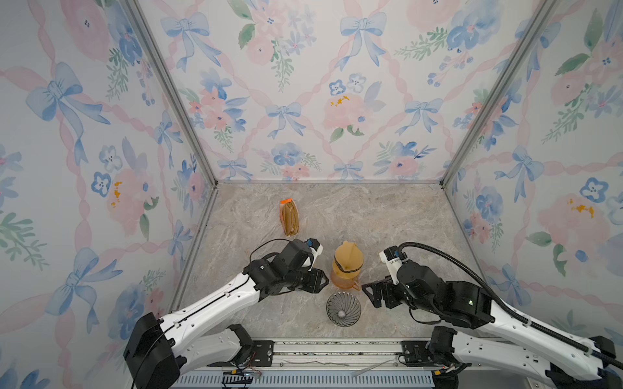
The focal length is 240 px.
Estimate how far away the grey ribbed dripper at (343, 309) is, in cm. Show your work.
Edges: (331, 297), (355, 321)
Actual size ≈ 10.5 cm
Size in pixels = √((355 − 331)² + (321 − 297)²) = 34 px
Distance from the camera = focal length × actual size ÷ size in pixels = 240 × 10.5 ÷ 34 = 74.1 cm
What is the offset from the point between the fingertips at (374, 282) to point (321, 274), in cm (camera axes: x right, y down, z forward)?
-15.6, -3.2, -2.2
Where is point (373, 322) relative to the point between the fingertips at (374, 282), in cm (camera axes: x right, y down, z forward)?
2.4, 16.8, 10.8
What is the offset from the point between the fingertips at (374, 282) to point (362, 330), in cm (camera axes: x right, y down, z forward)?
-1.7, 18.8, 9.2
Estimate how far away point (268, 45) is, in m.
0.819
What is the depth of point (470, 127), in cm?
104.3
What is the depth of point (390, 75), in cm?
89.5
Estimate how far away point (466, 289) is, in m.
0.496
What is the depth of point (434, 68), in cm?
87.5
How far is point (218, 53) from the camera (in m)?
0.833
